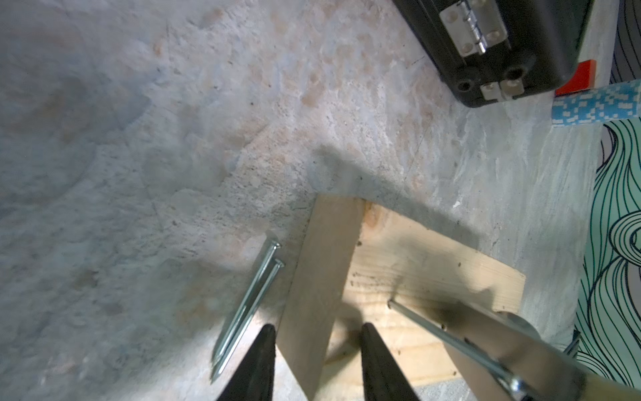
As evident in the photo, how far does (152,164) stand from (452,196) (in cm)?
21.0

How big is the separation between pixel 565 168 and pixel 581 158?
0.088 m

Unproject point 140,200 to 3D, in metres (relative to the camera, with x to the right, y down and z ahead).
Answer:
(-0.066, -0.002, 0.083)

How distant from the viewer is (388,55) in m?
0.140

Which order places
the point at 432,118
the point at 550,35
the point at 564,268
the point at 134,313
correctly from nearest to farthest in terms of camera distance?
the point at 134,313 → the point at 550,35 → the point at 432,118 → the point at 564,268

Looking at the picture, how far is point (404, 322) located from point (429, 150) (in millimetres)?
119

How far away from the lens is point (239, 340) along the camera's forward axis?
0.106 m

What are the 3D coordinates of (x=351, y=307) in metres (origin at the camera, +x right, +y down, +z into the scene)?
(0.014, 0.039, 0.090)

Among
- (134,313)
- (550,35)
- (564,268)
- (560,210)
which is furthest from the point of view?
(564,268)

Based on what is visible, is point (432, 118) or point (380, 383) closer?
point (380, 383)

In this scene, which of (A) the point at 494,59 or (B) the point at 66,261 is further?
(A) the point at 494,59

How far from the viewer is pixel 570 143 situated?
1.186 ft

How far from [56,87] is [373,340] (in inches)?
5.15

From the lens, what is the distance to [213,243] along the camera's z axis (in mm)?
98

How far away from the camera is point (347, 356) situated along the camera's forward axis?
9.1 centimetres

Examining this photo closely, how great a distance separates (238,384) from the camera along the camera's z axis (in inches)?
2.55

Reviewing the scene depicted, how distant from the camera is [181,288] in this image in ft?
0.304

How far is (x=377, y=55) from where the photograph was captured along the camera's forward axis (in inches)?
5.34

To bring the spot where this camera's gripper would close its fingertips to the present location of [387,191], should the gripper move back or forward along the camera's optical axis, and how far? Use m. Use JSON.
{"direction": "forward", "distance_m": 0.055}

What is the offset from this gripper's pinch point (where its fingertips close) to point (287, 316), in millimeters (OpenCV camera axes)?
(-15, 2, 17)

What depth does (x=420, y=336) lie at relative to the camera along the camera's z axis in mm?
117

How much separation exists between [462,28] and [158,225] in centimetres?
18.8

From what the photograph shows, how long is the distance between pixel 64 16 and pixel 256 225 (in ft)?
0.293

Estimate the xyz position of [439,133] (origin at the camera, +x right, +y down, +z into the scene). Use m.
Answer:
(0.096, -0.052, 0.175)

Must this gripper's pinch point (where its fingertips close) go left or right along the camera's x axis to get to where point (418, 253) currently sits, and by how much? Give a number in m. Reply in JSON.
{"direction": "right", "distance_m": 0.050}

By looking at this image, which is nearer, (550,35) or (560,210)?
(550,35)

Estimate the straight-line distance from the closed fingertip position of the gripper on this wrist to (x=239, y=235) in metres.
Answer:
0.052
